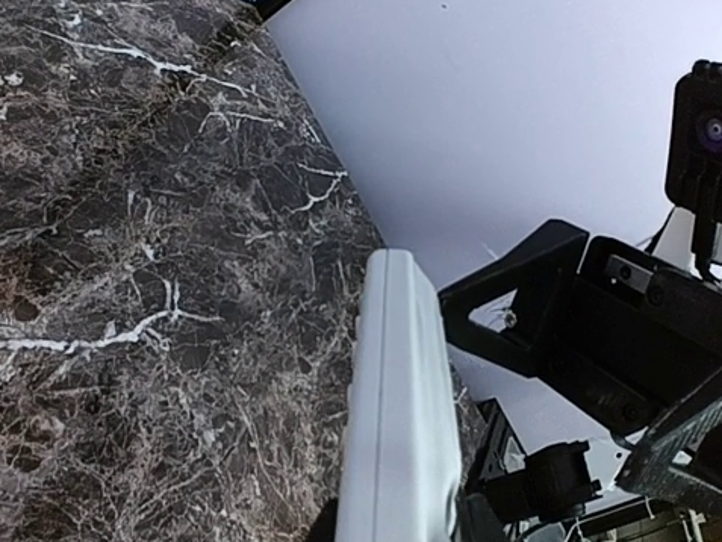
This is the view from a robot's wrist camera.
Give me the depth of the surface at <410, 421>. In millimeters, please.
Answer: Somewhere near 90 millimeters.
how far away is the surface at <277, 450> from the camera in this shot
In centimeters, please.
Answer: The depth is 37.7 centimeters.
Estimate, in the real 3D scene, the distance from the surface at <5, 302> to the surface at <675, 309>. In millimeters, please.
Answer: Roughly 324 millimeters.
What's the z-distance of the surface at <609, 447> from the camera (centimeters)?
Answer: The camera is 49.7 centimeters from the surface at <609, 447>.
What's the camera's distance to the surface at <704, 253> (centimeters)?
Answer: That's 16.6 centimeters.
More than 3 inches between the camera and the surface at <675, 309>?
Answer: yes
